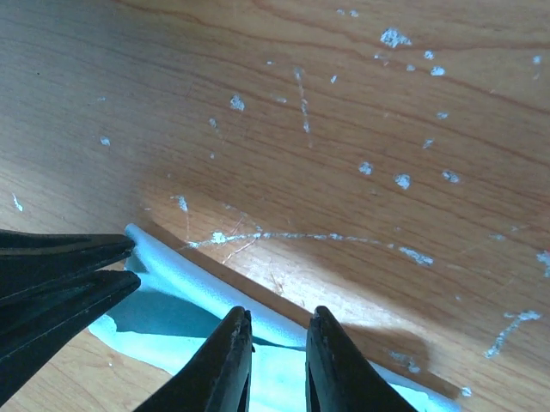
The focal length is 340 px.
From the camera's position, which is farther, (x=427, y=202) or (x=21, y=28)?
(x=21, y=28)

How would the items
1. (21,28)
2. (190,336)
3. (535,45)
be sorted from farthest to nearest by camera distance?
(21,28), (190,336), (535,45)

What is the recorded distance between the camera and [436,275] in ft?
0.350

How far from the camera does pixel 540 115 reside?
0.299ft

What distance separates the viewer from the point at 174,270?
13.6 cm

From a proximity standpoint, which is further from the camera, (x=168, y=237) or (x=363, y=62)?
(x=168, y=237)

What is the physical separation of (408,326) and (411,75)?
0.266ft

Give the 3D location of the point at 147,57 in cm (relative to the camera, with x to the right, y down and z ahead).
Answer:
(-5.2, -6.0, 13.6)

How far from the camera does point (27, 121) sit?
166 mm

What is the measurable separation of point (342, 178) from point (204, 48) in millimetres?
71

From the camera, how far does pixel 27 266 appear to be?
10.0cm

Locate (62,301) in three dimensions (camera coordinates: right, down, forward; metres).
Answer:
(-0.076, 0.035, 0.119)

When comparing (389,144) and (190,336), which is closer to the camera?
(389,144)

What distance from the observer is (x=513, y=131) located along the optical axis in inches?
3.69

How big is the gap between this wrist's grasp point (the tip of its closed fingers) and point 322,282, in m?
0.030

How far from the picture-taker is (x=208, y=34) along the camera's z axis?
0.124 meters

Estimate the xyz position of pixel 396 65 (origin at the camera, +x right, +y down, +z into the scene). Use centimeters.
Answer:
(3.7, -4.3, 10.3)

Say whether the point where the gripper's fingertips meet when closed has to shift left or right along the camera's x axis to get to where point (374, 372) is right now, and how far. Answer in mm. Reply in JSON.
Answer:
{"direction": "right", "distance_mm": 16}

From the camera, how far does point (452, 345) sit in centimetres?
10.8

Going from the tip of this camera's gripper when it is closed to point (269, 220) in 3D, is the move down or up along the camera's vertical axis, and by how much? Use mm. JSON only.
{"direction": "up", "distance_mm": 27}

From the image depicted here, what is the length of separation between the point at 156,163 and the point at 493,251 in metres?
0.126

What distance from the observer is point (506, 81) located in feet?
0.304

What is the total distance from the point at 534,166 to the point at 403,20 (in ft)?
0.186

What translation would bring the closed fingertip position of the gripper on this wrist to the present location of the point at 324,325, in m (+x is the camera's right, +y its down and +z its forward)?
(0.010, -0.004, -0.016)

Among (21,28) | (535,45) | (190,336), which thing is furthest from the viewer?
(21,28)

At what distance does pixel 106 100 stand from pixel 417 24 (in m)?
0.125

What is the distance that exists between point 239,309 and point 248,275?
4.3cm
